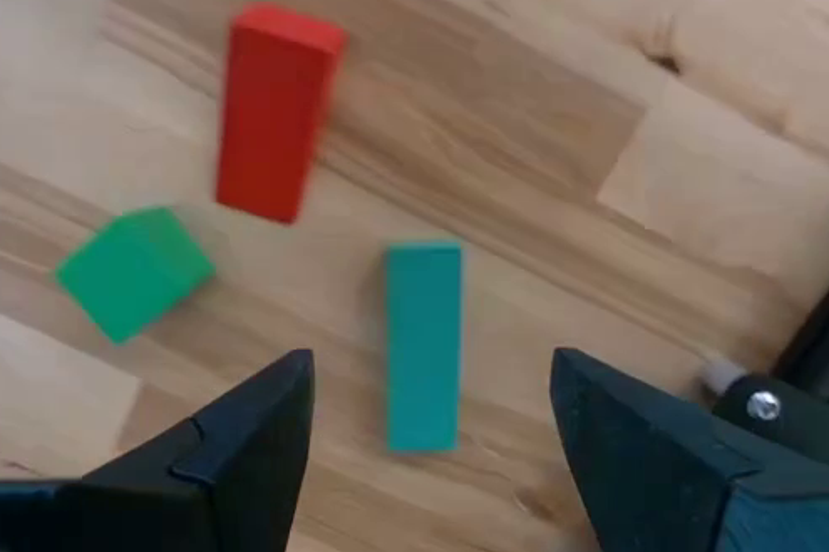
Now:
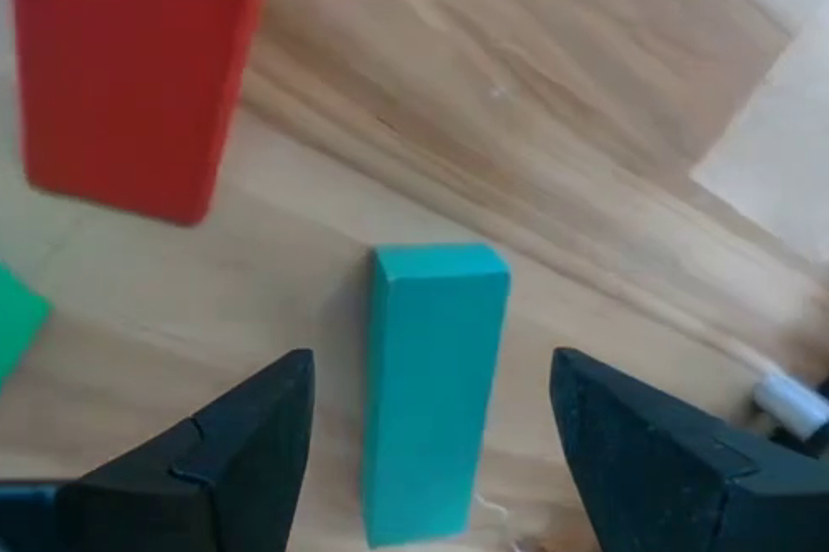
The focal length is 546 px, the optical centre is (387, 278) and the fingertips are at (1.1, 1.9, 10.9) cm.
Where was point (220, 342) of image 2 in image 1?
[304, 299]
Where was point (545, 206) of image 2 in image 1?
[492, 217]
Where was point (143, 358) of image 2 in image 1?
[260, 306]
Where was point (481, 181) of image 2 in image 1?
[452, 203]
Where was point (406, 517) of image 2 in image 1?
[411, 433]
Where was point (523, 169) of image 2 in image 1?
[477, 196]
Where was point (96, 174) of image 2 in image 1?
[248, 194]
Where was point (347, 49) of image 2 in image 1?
[375, 134]
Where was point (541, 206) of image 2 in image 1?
[490, 217]
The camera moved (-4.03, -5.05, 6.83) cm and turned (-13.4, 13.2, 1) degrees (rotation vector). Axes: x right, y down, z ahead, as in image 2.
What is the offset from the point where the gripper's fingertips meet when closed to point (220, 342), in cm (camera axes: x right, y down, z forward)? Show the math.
Same point in image 1: (304, 299)
Lens distortion: small
Corrected for the turn = (304, 299) rotated by (13.4, -13.2, -1) degrees = (164, 169)
Parallax in y = 169 − 342 = -173 px
Pixels from centre = 169 − 278 = -109 px
Depth = (focal length × move down − pixels from centre × move ahead) / parallax = (546 × (-5.05) − (-109) × 6.83) / (-173) = (-2757.3 − (-744.47)) / (-173) = -2012.83 / (-173) = 11.6 cm
Right of the camera = (x − centre x) × depth / focal length = (220 − 387) × 11.6 / 546 = -3.5 cm
Down from the camera = (y − centre y) × depth / focal length = (342 − 278) × 11.6 / 546 = 1.4 cm
From the fingertips = (right, down, depth) − fingertips = (-3.5, 1.4, 11.6) − (1.1, 1.9, 10.9) = (-4.6, -0.5, 0.7) cm
Between the fingers? maybe
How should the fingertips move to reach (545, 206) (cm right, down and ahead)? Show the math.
Same point in image 1: (492, 217)
Lens distortion: small
Corrected for the turn = (492, 217) rotated by (13.4, -13.2, -1) degrees = (364, 83)
Parallax in x = 364 − 545 = -181 px
Pixels from centre = 364 − 387 = -23 px
Depth = (focal length × move right − pixels from centre × move ahead) / parallax = (546 × (-4.03) − (-23) × 6.83) / (-181) = (-2200.38 − (-157.09)) / (-181) = -2043.29 / (-181) = 11.3 cm
Right of the camera = (x − centre x) × depth / focal length = (545 − 387) × 11.3 / 546 = 3.3 cm
Down from the camera = (y − centre y) × depth / focal length = (206 − 278) × 11.3 / 546 = -1.5 cm
From the fingertips = (right, down, depth) − fingertips = (3.3, -1.5, 11.3) − (1.1, 1.9, 10.9) = (2.2, -3.4, 0.4) cm
Between the fingers? no
